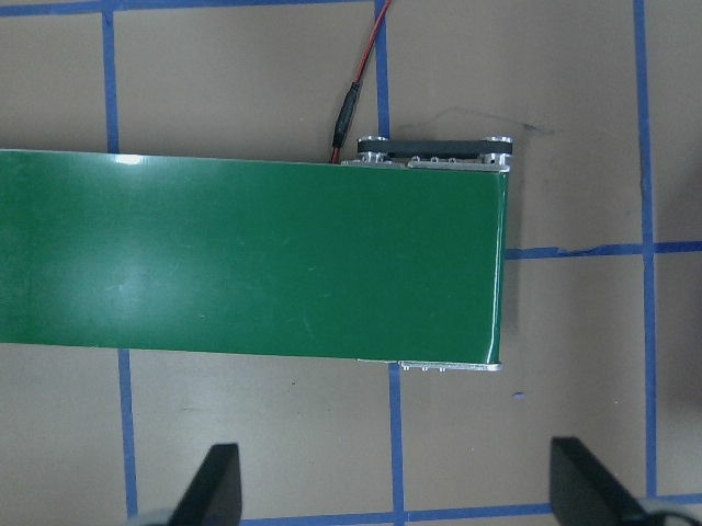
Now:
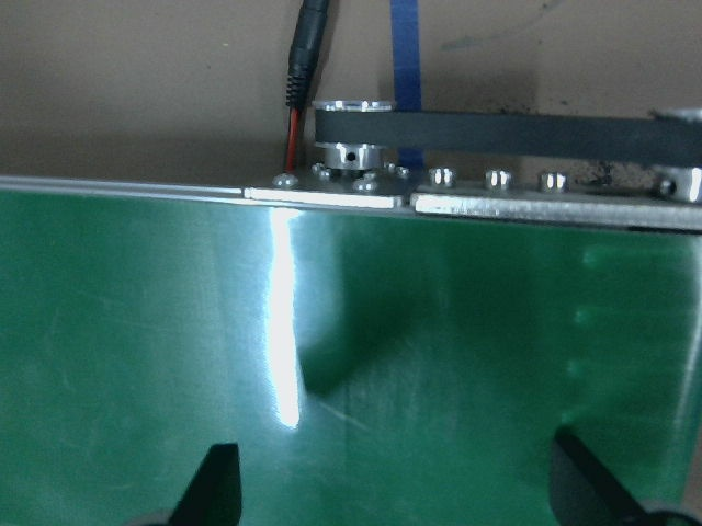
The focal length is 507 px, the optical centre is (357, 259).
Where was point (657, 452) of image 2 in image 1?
[493, 250]
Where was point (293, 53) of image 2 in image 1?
[338, 123]
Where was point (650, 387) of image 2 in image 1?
[488, 226]
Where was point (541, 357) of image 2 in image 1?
[453, 218]
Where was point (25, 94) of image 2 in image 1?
[181, 135]
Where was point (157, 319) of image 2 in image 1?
[299, 216]
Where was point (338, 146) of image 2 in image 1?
[371, 154]
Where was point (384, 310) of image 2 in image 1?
[398, 205]
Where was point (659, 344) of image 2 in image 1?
[489, 210]
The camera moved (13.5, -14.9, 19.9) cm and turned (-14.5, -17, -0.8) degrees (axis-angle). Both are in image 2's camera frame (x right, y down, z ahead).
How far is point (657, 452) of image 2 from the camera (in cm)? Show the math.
In image 1: (493, 250)
Lens distortion: small
With the camera's turn undone = (493, 250) rotated by (14.5, 17, 0.8) degrees = (686, 110)
Shift in y = 110 - 452 = -342 px
Pixels from centre = 110 - 259 = -149 px
Depth = (focal length * move down - pixels from centre * move ahead) / shift = (507 * (-14.9) - (-149) * 19.9) / (-342) = (-7554.3 - (-2965.1)) / (-342) = -4589.2 / (-342) = 13.4 cm
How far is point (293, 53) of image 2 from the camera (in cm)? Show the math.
In image 1: (338, 123)
Lens distortion: small
With the camera's turn undone = (338, 123) rotated by (14.5, 17, 0.8) degrees = (502, -36)
Shift in x = 502 - 293 = 209 px
Pixels from centre = 502 - 357 = 145 px
Depth = (focal length * move right - pixels from centre * move ahead) / shift = (507 * 13.5 - 145 * 19.9) / 209 = (6844.5 - 2885.5) / 209 = 3959 / 209 = 18.9 cm
